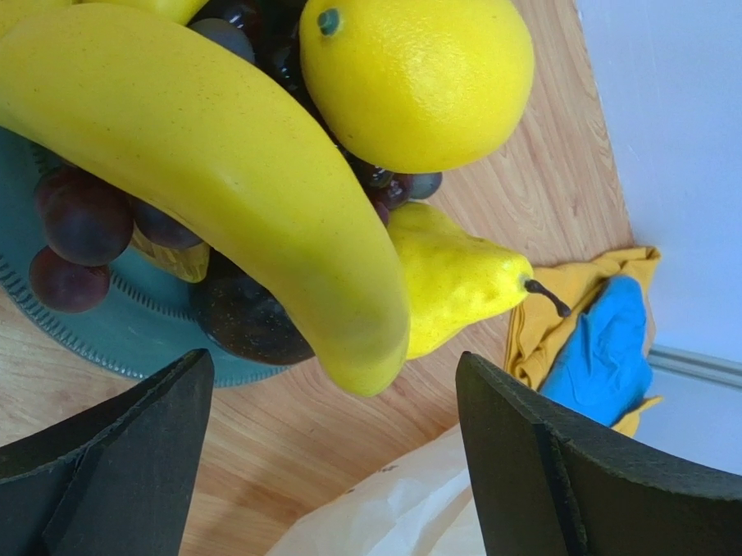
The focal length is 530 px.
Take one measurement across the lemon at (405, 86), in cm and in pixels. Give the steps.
Real size ≈ 7.1 cm
Endpoints: (308, 86), (530, 86)
Apparent size = 530 - 308 = 222 px
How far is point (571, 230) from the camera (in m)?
0.503
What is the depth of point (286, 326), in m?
0.191
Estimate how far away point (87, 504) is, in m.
0.075
